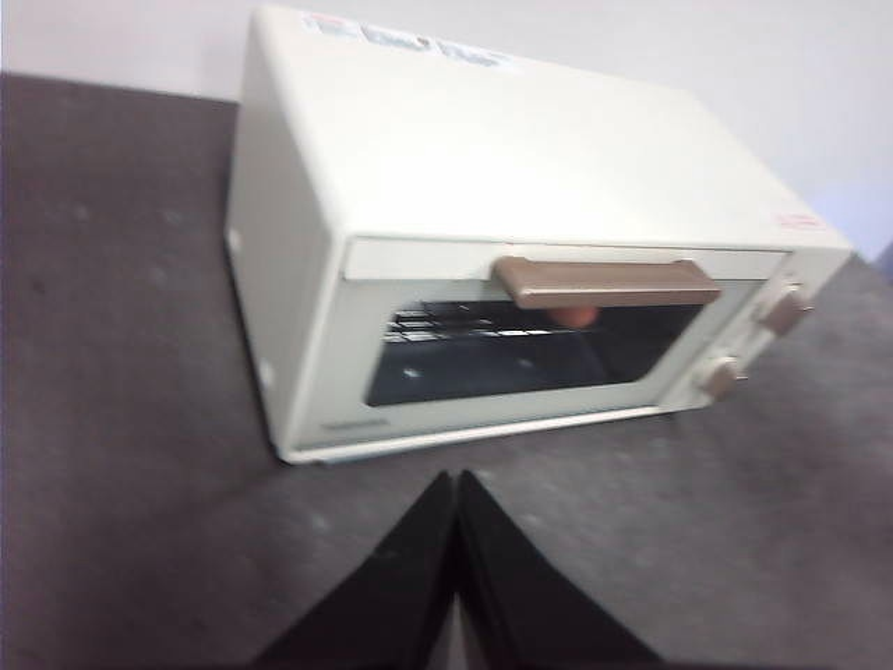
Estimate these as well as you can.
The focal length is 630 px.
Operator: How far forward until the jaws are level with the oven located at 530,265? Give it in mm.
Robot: 199 mm
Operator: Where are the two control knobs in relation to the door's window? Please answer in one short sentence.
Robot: The two knobs are to the right of the door's window.
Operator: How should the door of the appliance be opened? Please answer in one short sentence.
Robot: Grasp the handle along the top of the door and pull it gently outward and down.
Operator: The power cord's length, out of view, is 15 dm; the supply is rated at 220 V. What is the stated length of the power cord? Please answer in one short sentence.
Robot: The stated length of the power cord is 15 dm.
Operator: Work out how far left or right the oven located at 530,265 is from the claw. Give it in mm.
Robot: 35 mm right
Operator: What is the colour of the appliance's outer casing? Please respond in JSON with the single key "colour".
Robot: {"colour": "white"}
